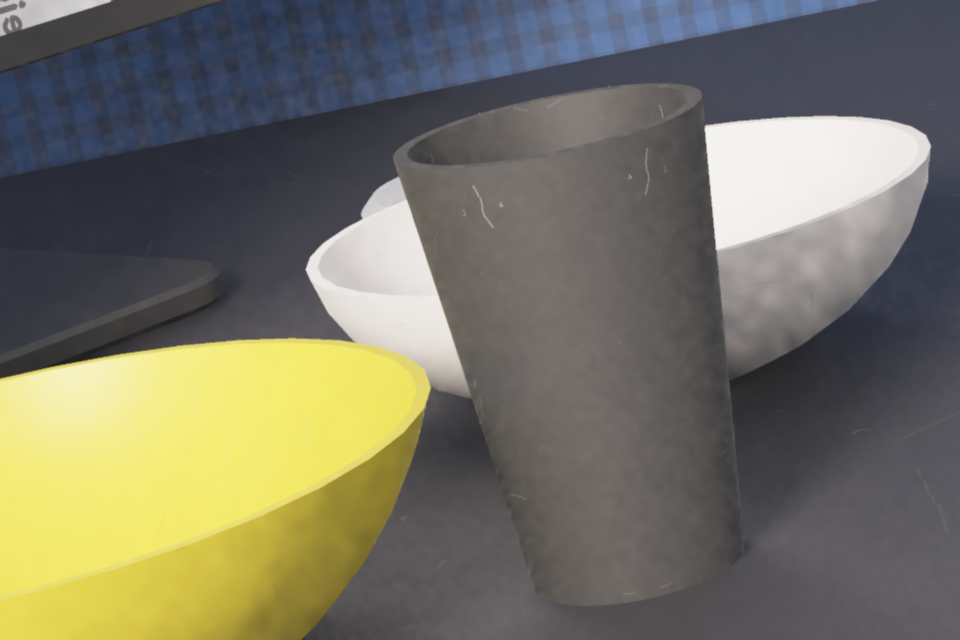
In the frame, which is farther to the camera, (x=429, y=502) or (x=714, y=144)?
(x=714, y=144)

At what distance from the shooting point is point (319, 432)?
2.575 ft

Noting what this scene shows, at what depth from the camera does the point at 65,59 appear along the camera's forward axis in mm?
1399

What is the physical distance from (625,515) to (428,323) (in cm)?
13.5

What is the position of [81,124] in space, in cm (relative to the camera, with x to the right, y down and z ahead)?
(-16.1, -7.9, 140.5)

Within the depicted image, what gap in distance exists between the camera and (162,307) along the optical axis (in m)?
1.076

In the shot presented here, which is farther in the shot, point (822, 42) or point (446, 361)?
point (822, 42)

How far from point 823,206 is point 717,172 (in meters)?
0.039

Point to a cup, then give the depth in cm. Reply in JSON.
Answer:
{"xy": [590, 331], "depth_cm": 71.3}

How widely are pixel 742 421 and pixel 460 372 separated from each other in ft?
0.232

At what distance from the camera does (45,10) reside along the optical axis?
44.83 inches

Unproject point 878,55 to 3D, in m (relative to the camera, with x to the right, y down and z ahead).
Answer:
(0.145, -0.096, 1.270)

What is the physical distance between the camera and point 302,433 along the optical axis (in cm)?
78.9

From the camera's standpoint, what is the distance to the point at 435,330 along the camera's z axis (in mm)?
848

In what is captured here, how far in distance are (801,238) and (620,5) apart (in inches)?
22.09

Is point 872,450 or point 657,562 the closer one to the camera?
point 657,562

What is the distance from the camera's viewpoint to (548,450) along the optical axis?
0.725 m

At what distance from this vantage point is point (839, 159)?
37.30 inches
